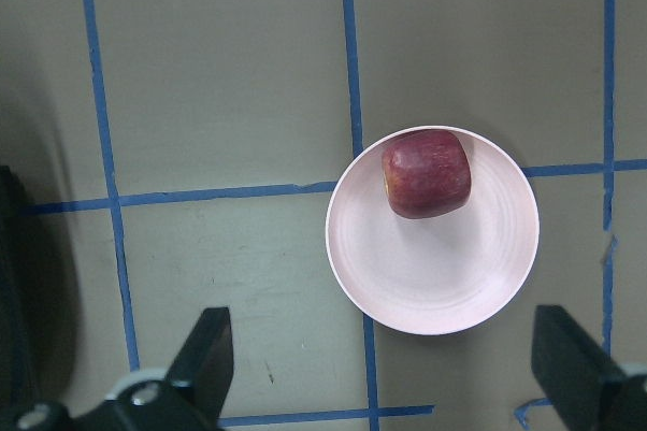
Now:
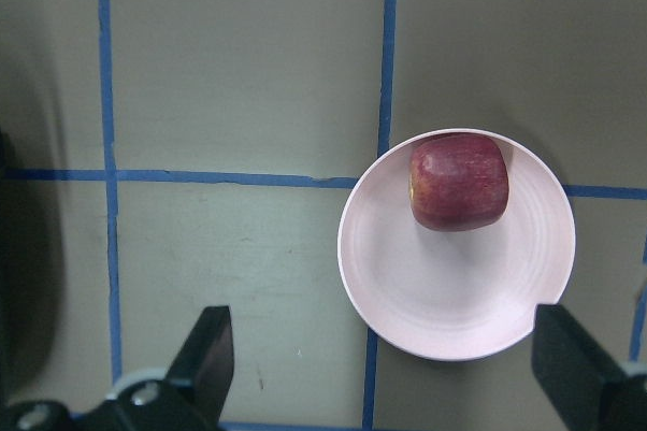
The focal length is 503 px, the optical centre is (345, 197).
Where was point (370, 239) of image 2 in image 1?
[355, 234]
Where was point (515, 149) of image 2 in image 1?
[474, 140]
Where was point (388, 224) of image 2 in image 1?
[370, 219]
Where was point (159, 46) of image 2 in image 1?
[147, 81]
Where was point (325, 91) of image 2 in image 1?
[300, 106]
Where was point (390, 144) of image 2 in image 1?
[363, 147]
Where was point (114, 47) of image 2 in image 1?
[106, 86]
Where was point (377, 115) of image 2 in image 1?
[350, 122]
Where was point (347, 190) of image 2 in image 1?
[329, 193]
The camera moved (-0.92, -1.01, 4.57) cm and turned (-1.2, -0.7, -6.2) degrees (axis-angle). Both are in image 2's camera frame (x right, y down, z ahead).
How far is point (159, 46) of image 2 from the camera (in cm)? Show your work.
Match in image 1: (147, 81)
Lens distortion: small
Without the rotation = (147, 81) rotated by (1.2, 0.7, 6.2) degrees = (167, 50)
Parallax in x = 167 - 159 = 8 px, too small to triangulate
Estimated depth ≈ 42.7 cm
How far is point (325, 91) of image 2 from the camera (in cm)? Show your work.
Match in image 1: (300, 106)
Lens distortion: small
Without the rotation = (300, 106) rotated by (1.2, 0.7, 6.2) degrees = (317, 91)
Parallax in x = 317 - 325 = -8 px, too small to triangulate
Estimated depth ≈ 43.0 cm
